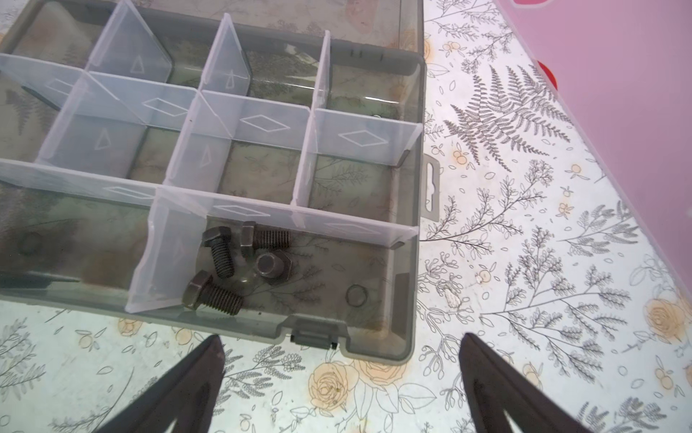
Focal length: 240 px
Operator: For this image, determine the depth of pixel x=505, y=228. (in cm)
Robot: It's about 20.2 centimeters away.
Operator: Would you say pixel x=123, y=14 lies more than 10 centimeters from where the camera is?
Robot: Yes
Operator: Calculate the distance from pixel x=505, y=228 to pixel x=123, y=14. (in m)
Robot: Around 0.327 meters.
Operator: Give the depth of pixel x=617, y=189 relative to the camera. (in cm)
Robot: 21.7 centimeters, roughly.
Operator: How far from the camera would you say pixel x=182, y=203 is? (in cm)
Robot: Around 14.9 centimeters.
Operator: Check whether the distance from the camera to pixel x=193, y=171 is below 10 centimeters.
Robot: No
